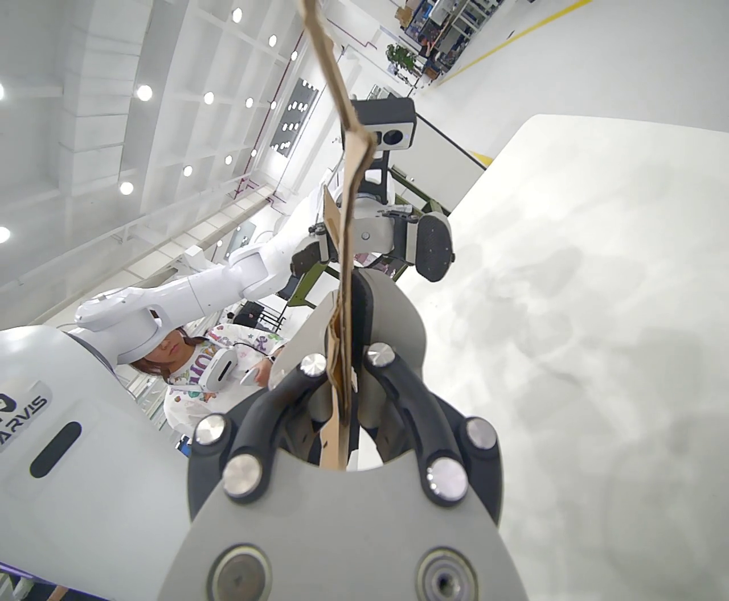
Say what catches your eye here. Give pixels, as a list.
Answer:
- cardboard (347, 188)

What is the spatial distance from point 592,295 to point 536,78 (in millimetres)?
2187

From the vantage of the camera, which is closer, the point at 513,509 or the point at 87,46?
the point at 513,509

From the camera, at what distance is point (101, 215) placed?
3979mm

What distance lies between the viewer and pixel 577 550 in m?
0.157

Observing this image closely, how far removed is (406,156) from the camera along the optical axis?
1436mm

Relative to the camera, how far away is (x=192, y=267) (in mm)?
4995

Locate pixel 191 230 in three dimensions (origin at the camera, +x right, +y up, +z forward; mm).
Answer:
(-3464, 1097, 5479)

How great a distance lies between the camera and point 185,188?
514.8 cm

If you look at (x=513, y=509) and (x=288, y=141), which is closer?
(x=513, y=509)

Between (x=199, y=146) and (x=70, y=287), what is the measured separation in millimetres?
3160

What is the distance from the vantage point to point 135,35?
10.582 ft

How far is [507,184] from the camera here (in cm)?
43.8

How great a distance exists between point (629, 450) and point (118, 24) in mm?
5457

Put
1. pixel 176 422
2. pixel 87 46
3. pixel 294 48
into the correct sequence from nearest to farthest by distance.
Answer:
pixel 176 422 → pixel 87 46 → pixel 294 48

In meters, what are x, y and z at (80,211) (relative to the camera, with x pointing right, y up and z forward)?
(-4.080, 1.044, 3.670)

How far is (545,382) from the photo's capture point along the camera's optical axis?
0.794ft

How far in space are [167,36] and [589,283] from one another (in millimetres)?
5485
